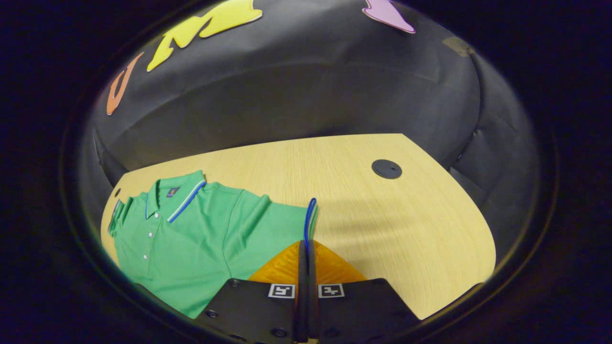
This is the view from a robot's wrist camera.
Operator: Tell me the distance from the viewpoint to the table located at column 382, row 225.
1: 6 centimetres 2: 9 centimetres 3: 15 centimetres 4: 25 centimetres
Robot: 3
Operator: Is it the case that the spot at pixel column 225, row 204 is closer to the camera than the spot at pixel column 242, row 123?
1: No 2: Yes
Robot: 2
Operator: I'd like to know the distance between the spot at pixel column 225, row 204 and the table located at column 382, row 225.
1: 11 centimetres 2: 20 centimetres
Robot: 2
